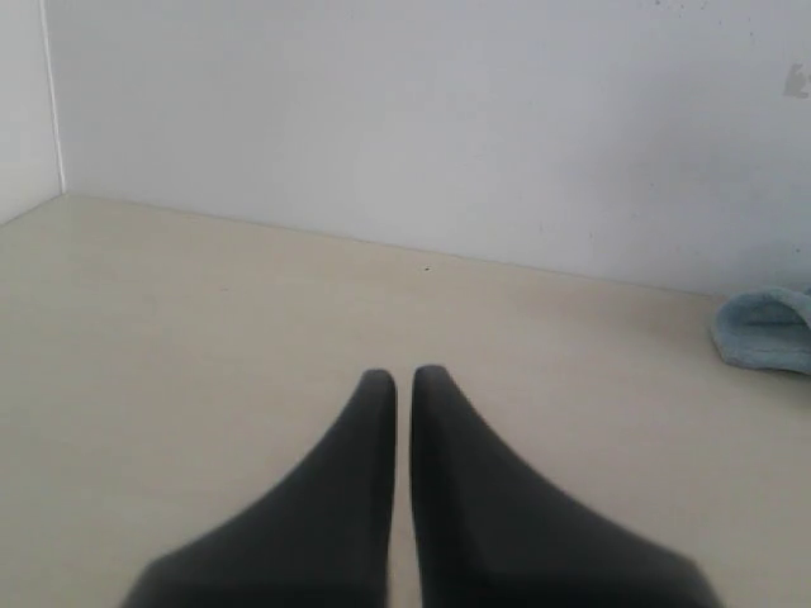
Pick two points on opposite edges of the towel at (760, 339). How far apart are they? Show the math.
True size ≈ 7.5 cm
Endpoints: (760, 290), (760, 369)
Size in pixels = 369 - 290 = 79 px
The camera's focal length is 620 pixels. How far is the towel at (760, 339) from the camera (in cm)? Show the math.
Distance = focal length · true size / size in pixels = 620 · 7.5 / 79 = 58.9 cm
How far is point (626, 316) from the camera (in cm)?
61.4
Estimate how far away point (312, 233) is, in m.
0.705
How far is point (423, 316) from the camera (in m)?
0.563
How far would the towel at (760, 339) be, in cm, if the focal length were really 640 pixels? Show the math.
Distance = focal length · true size / size in pixels = 640 · 7.5 / 79 = 60.8 cm
